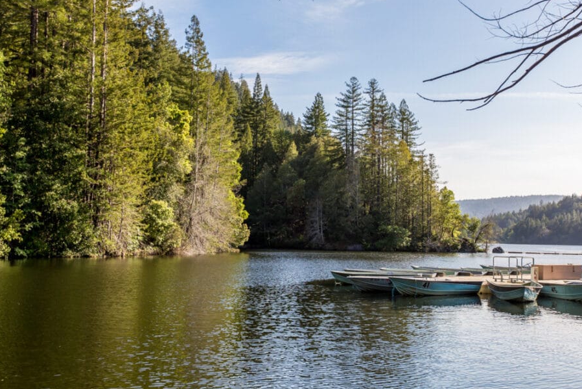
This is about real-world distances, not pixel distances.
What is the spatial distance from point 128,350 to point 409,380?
6624 mm

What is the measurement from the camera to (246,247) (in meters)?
74.8

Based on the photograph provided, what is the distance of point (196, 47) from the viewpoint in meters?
61.2

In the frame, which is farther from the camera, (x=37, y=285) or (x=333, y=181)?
(x=333, y=181)

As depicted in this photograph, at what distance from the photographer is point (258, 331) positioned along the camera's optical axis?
15527mm

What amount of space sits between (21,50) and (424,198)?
5856cm

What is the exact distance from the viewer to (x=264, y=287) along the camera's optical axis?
1045 inches

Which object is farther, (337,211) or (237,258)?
(337,211)

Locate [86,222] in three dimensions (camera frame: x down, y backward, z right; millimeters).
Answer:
(2095, -39054, -15383)

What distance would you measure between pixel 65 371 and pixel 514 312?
17.6m

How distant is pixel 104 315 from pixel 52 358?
206 inches

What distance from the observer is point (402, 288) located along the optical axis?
1020 inches

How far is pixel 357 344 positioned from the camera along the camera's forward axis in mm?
14181

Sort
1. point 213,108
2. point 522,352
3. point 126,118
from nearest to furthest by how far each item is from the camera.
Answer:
point 522,352 → point 126,118 → point 213,108

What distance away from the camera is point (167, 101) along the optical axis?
185ft

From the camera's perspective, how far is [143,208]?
45598 mm

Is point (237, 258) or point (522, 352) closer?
point (522, 352)

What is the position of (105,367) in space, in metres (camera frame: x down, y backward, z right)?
(3.66, -11.04, -3.94)

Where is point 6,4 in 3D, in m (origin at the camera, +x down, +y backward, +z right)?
(-14.15, -38.64, -21.24)

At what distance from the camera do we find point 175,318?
55.2ft

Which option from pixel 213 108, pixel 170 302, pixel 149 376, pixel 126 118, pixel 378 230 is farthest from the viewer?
pixel 378 230

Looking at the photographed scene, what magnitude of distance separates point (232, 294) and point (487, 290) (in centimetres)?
1296

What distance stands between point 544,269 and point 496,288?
5173mm
